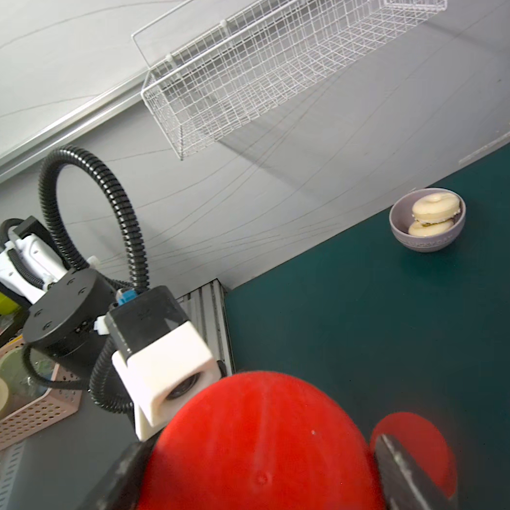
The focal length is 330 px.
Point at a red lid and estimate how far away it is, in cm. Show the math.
Position in the image: (262, 487)
Opposite edges: (146, 471), (376, 471)
Size in the image = 376 - 146 = 230 px
Real size ~ 6.0 cm
Depth = focal length * real size / size in the image = 330 * 6.0 / 230 = 8.6 cm
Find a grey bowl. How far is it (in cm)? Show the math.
Position in the image: (402, 217)
Opposite edges: (427, 188), (427, 252)
Size in the image = 252 - 188 = 64 px
Real size ~ 11.4 cm
Depth = focal length * real size / size in the image = 330 * 11.4 / 64 = 58.8 cm
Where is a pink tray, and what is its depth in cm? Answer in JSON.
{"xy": [58, 404], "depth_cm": 64.1}
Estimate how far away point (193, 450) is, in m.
0.09
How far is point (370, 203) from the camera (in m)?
0.74
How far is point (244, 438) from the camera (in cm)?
8.7
